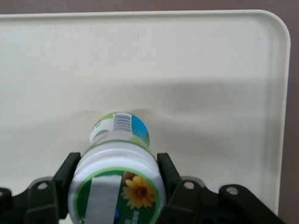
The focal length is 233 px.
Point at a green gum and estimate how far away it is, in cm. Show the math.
Location: (117, 177)
Endpoints: (76, 168), (158, 168)
Size in the image = 158 - 76 = 82 px
True size: about 4.5 cm
Depth = focal length * true size / size in the image = 233 * 4.5 / 82 = 12.8 cm
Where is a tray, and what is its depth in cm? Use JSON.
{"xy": [17, 75], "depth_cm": 23.9}
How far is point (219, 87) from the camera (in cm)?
24.2
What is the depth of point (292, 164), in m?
0.256
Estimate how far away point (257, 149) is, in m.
0.251
